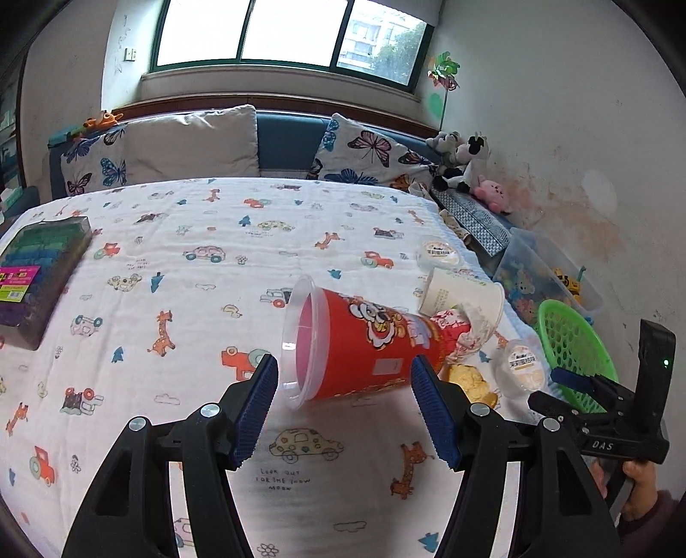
### am i right that the spot at pixel <443, 198> is further from camera than the spot at pixel <458, 361>
Return a boolean.
True

### am i right that the spot at pixel <408, 515> is further from camera than the spot at pixel <454, 138>
Return a boolean.
False

### am i right that the spot at pixel <369, 355> is further from camera than the spot at pixel <506, 189>
Return a boolean.
False

